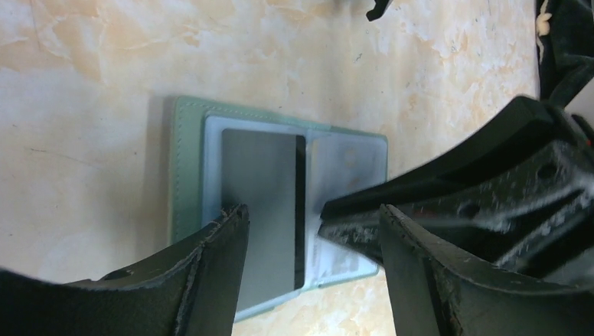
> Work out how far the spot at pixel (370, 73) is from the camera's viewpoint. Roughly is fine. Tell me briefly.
Seen from the camera, the spot at pixel (370, 73) lies at a depth of 9 inches.
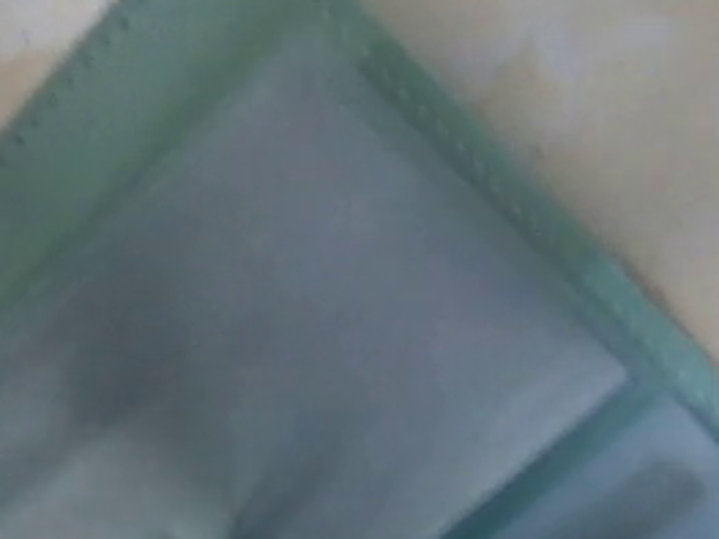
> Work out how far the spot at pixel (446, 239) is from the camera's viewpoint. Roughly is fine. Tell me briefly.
Seen from the camera, the spot at pixel (446, 239) lies at a depth of 6 inches.
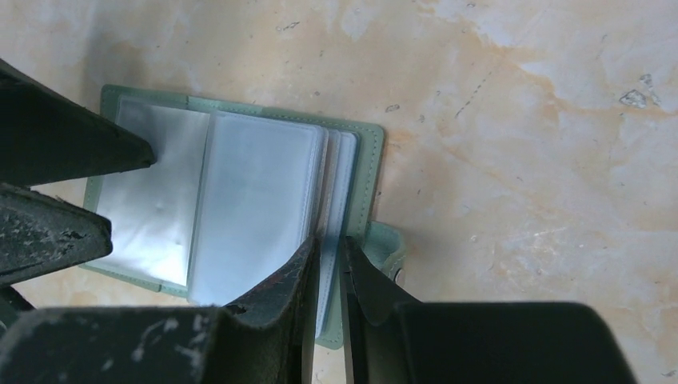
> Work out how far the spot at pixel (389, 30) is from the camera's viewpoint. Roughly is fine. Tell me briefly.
Seen from the camera, the spot at pixel (389, 30) lies at a depth of 6 inches.
